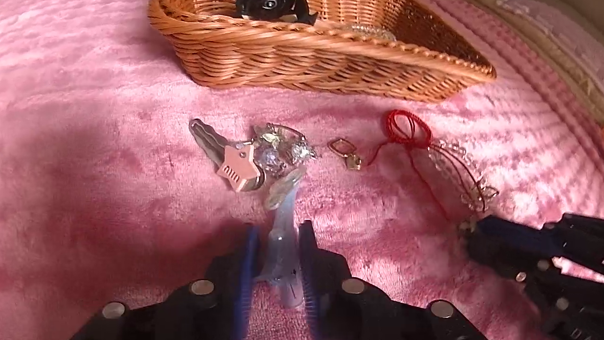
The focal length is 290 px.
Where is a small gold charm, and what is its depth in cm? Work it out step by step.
Location: (346, 155)
Edges: (335, 139), (361, 168)
Size in pixels = √((361 - 335)² + (168 - 139)²) = 39 px
Actual size ≈ 2.4 cm
Depth = focal length · actual size / size in pixels = 290 · 2.4 / 39 = 17.8 cm
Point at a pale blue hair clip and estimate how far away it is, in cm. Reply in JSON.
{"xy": [282, 249], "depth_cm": 11.6}
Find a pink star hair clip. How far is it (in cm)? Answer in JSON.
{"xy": [240, 171], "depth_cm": 13.9}
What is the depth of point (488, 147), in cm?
22.4
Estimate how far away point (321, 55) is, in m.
0.163
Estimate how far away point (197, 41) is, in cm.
13.7
